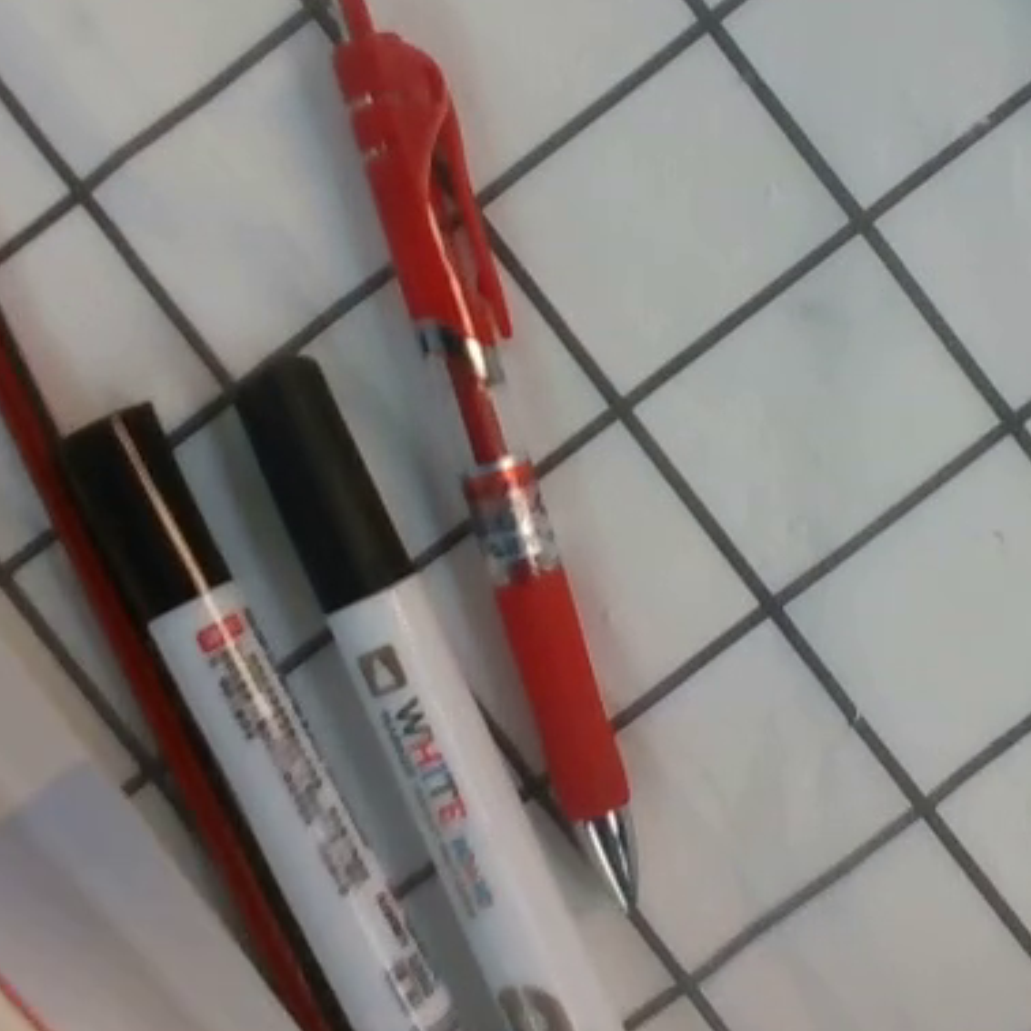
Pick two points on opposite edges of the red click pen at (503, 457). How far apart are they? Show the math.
Real span ~ 14.4 cm
Edge pixels: (375, 24), (637, 910)
Span in pixels = sqrt((637 - 375)**2 + (910 - 24)**2) = 924 px
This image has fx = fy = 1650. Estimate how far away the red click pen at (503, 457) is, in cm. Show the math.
Depth = focal length * real span / span in pixels = 1650 * 14.4 / 924 = 25.7 cm
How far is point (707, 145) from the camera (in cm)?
25.9
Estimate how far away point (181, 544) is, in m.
0.251
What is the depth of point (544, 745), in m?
0.257
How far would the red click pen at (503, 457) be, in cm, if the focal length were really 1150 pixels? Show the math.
Depth = focal length * real span / span in pixels = 1150 * 14.4 / 924 = 17.9 cm
